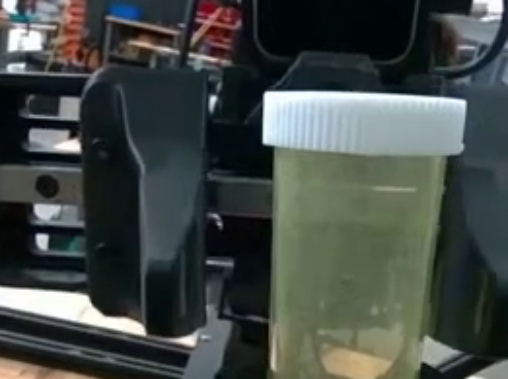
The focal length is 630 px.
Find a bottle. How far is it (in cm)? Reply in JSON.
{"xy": [362, 144], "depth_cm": 7.7}
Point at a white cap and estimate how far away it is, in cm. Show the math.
Pixel: (320, 121)
Endpoints: (263, 118), (461, 128)
Size in pixels = √((461 - 263)² + (128 - 118)²) = 198 px
Real size ≈ 2.5 cm
Depth = focal length × real size / size in pixels = 630 × 2.5 / 198 = 8.0 cm
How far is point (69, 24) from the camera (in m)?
4.621
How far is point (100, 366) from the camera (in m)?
0.645
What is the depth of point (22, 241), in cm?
16.1
